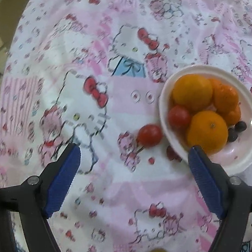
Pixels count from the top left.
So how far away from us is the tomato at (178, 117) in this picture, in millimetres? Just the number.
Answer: 219
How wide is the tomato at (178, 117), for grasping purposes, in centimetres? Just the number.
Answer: 3.4
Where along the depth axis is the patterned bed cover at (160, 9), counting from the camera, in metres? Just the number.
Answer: 0.369
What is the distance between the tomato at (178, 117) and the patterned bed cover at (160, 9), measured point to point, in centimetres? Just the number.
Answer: 29.2
